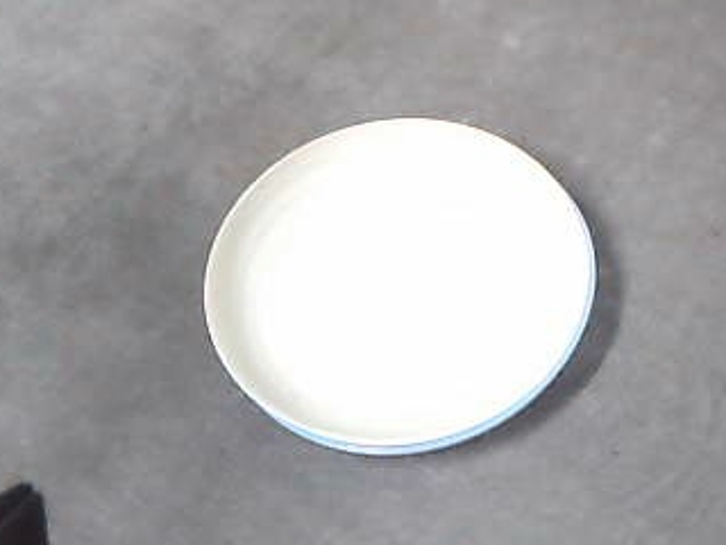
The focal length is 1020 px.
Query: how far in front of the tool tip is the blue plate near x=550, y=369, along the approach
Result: 34.2cm.
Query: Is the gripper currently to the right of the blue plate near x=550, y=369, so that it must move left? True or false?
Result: False.
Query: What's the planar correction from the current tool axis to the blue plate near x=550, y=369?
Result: 6.3cm to the right and 15.3cm down.
